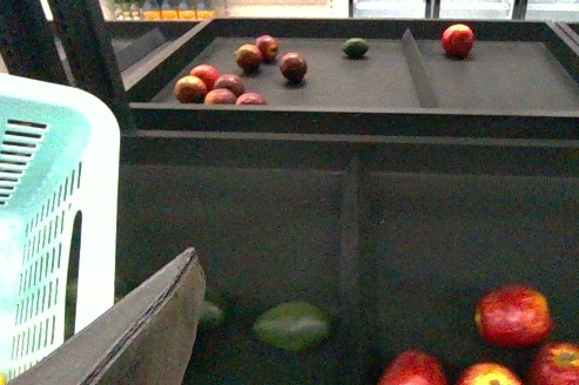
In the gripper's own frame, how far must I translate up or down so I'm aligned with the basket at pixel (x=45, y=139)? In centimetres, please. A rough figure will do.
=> 11cm down
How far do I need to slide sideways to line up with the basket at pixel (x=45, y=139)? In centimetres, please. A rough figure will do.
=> 26cm left
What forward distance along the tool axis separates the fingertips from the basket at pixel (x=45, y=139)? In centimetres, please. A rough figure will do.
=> 26cm
